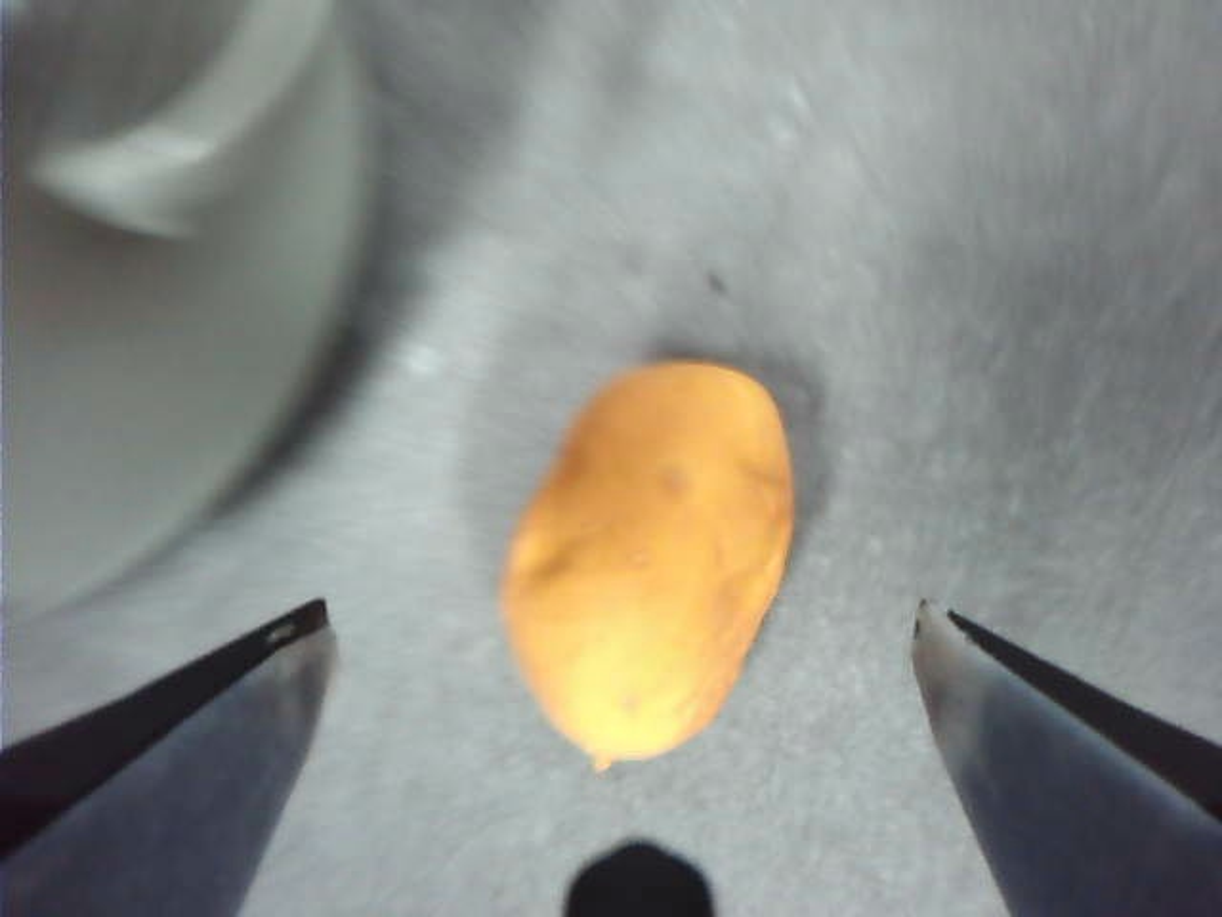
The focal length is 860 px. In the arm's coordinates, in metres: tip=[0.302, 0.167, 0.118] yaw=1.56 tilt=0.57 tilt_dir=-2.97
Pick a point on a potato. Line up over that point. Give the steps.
Potato: at (652, 553)
Going straight down, the gripper lands at: (650, 621)
Error right in the image: about 0.000 m
Error up in the image: about 0.014 m
Image right, in the arm's axes = (cos(yaw), sin(yaw)) = (cos(1.56), sin(1.56)) = (0.011, 1.000)
Image up, in the arm's axes = (-sin(yaw), cos(yaw)) = (-1.000, 0.011)
Move = error right * image right + error up * image up = 0.000 * (0.011, 1.000) + 0.014 * (-1.000, 0.011) = (-0.014, 0.000) m
Goal = tip + move = (0.302, 0.167) + (-0.014, 0.000) = (0.288, 0.167) m
Distance to move = sqrt((-0.014)^2 + 0.000^2) = 0.014 m
Lined up already (within 0.02 m)? 0.014 < 0.02, so yes
